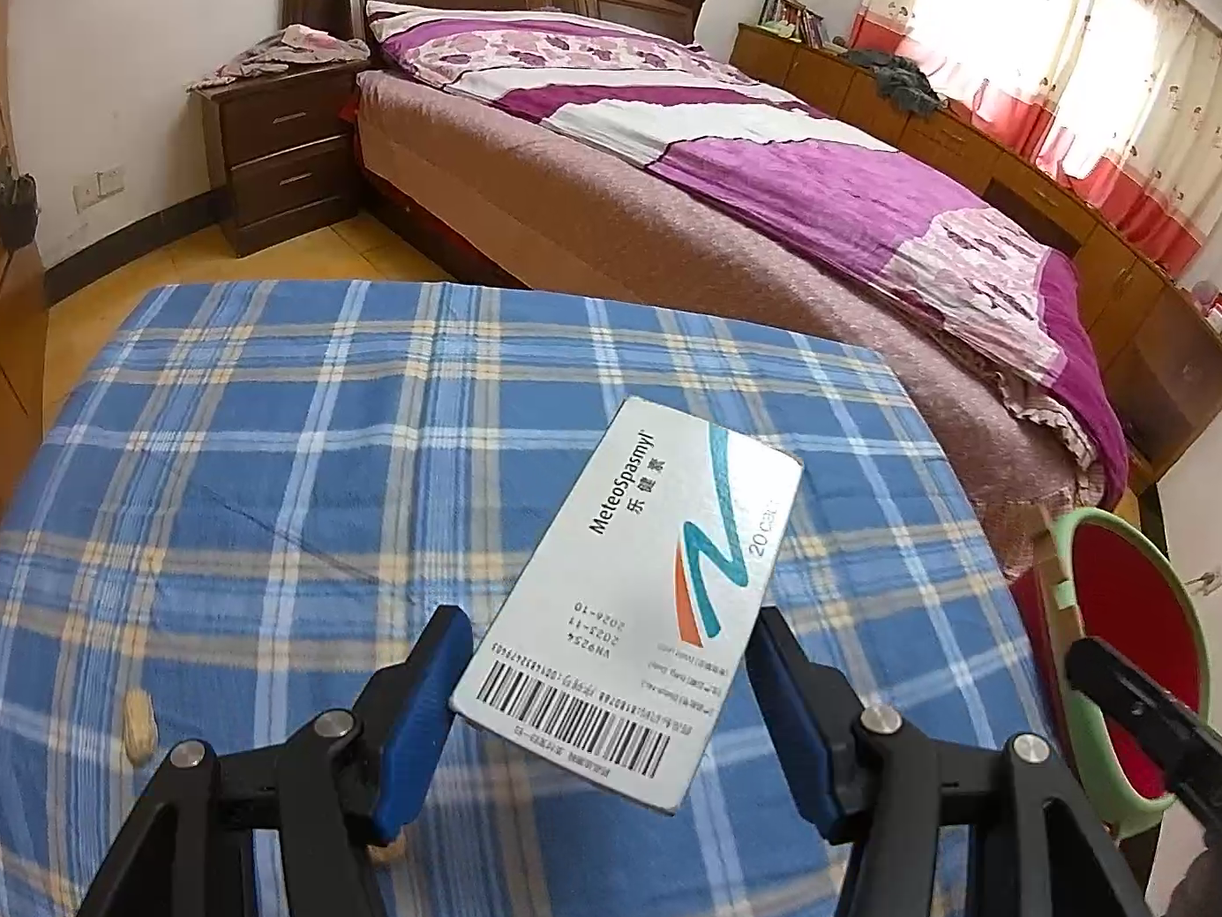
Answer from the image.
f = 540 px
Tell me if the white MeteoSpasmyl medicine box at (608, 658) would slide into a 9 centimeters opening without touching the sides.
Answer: yes
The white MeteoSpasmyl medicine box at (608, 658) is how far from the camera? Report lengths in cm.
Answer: Maybe 10.1 centimeters.
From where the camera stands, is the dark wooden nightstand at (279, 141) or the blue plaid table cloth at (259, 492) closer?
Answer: The blue plaid table cloth, I think.
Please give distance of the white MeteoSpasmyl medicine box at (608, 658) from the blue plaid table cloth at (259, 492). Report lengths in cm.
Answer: About 18.7 centimeters.
